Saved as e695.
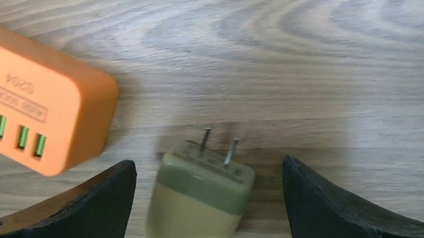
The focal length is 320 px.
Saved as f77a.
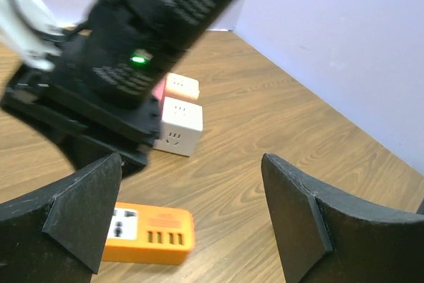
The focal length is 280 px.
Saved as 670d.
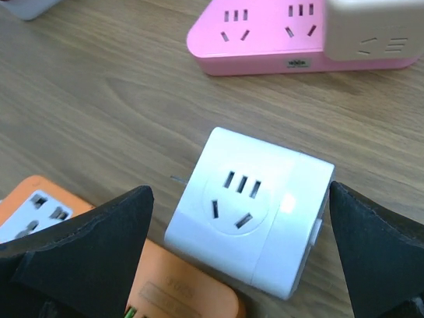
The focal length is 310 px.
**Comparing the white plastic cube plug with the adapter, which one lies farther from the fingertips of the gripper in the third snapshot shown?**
the white plastic cube plug

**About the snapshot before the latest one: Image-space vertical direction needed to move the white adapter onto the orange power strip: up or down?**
down

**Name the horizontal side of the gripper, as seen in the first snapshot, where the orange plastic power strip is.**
left

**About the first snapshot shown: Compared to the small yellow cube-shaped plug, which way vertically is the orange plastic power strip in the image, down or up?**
up

